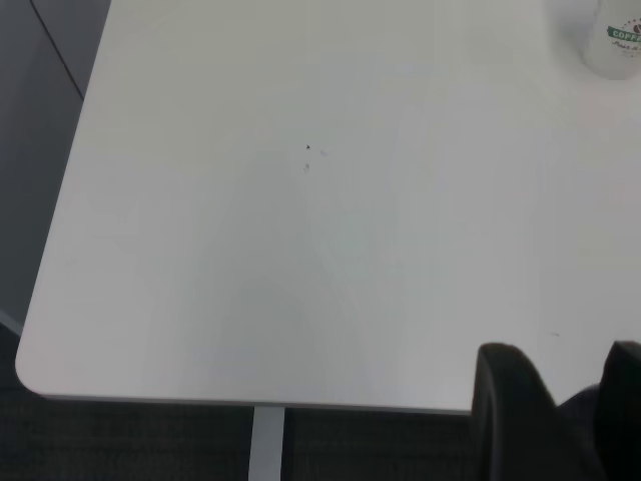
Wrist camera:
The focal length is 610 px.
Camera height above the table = 0.46 metres.
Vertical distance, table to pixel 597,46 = 0.03 metres.
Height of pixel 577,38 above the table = 0.00 metres.
